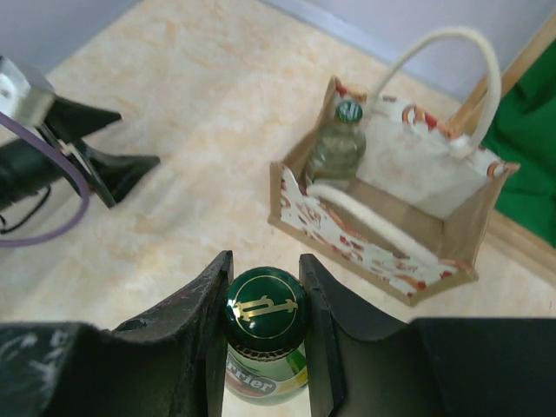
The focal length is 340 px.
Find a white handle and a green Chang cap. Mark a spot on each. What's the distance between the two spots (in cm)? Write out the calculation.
White handle: pixel (377, 223), depth ~ 21.9 cm
Green Chang cap: pixel (267, 319), depth ~ 10.6 cm
Gap in the image plane ~ 7.2 cm
Depth gap = 21.9 - 10.6 = 11.3 cm
Distance = sqrt(gap in the image plane**2 + depth gap**2) = sqrt(7.2**2 + 11.3**2) = 13.4 cm
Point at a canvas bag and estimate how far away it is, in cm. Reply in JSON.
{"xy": [379, 252], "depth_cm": 32.2}
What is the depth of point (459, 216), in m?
0.410
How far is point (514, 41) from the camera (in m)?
0.480
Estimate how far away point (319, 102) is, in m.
0.552
